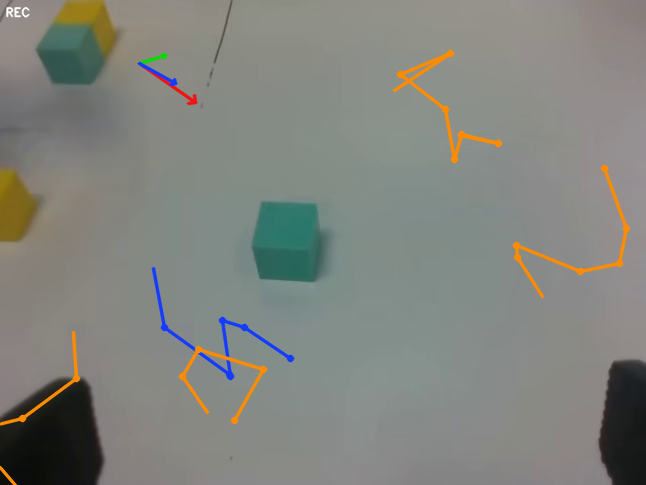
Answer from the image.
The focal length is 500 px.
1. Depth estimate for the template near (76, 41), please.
0.509 m or so.
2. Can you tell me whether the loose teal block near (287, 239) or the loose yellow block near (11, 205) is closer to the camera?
I'd say the loose teal block.
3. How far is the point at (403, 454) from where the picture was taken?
The point at (403, 454) sits about 0.306 m away.
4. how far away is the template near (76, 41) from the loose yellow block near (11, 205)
Just about 0.188 m.
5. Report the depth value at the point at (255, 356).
0.349 m.
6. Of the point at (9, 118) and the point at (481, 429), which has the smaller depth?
It looks like the point at (481, 429) is nearer.
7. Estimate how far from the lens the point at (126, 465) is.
Approximately 0.309 m.
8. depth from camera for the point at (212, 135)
I'd estimate 0.483 m.
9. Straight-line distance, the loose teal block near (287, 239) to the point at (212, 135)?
~0.176 m
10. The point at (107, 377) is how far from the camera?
I'd say 0.344 m.
